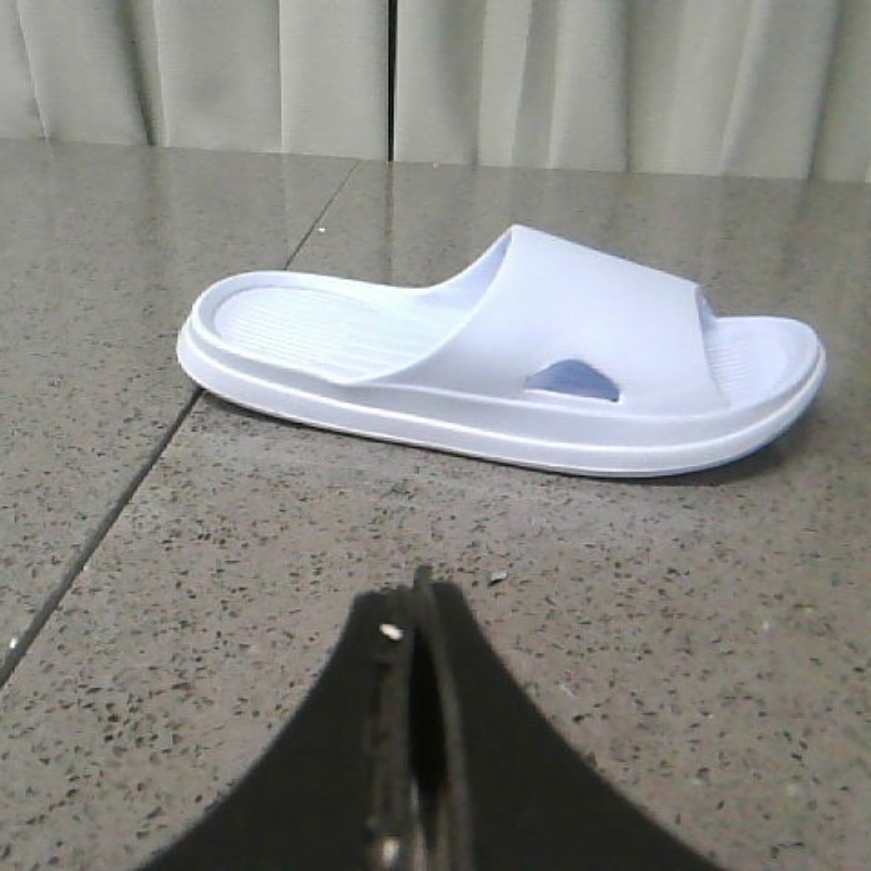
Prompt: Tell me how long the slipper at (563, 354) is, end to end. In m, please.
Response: Estimated 0.229 m.

